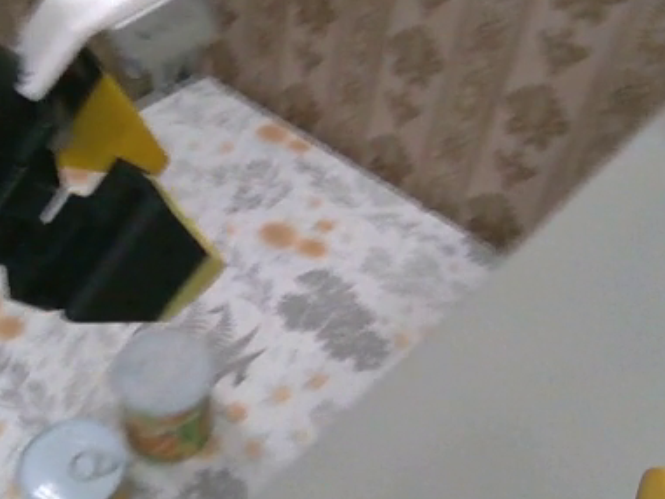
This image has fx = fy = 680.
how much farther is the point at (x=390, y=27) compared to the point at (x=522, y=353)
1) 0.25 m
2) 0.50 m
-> 2
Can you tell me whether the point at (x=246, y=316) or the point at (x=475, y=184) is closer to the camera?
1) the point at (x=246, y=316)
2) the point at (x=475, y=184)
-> 1
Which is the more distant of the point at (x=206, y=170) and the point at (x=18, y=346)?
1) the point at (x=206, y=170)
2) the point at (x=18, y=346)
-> 1
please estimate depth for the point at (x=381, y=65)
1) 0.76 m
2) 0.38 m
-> 1
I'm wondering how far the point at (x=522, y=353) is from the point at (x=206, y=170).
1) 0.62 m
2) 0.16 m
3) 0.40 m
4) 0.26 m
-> 1
